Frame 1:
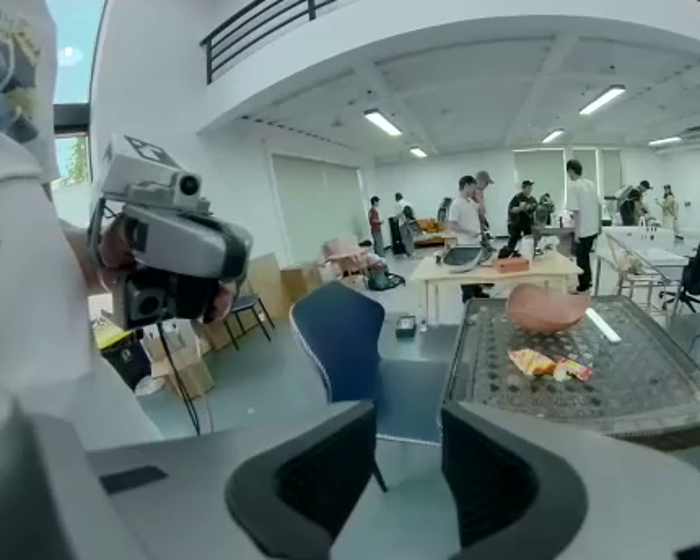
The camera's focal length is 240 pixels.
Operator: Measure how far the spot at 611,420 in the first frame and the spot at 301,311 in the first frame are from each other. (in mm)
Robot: about 789 millimetres
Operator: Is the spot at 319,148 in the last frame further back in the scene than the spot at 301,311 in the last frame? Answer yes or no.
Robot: yes
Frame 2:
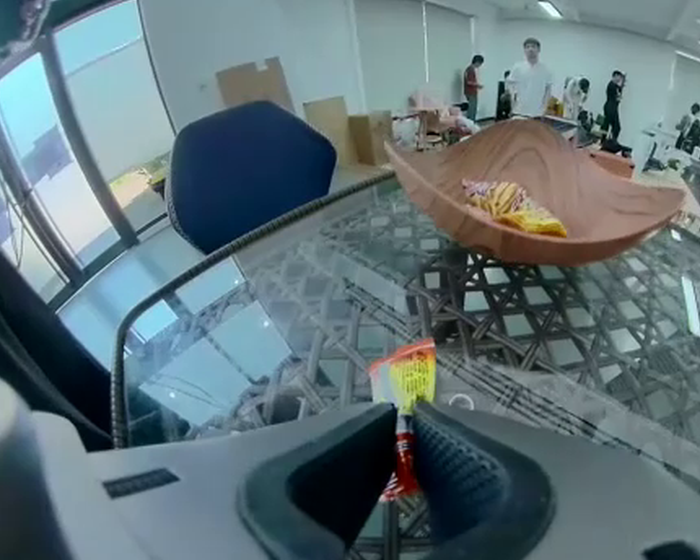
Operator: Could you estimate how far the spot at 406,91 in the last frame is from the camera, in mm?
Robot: about 3423 millimetres
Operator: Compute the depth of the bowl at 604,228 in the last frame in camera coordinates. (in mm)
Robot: about 143 millimetres
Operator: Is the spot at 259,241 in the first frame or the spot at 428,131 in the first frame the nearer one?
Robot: the spot at 259,241 in the first frame
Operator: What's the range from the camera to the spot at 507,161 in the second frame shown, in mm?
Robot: about 249 millimetres
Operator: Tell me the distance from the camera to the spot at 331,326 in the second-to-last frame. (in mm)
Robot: about 785 millimetres
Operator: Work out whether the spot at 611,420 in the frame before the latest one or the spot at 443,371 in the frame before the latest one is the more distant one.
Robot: the spot at 443,371 in the frame before the latest one
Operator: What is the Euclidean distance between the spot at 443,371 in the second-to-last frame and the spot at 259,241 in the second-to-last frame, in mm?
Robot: about 3280 millimetres
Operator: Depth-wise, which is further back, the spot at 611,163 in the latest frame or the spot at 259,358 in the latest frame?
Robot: the spot at 611,163 in the latest frame
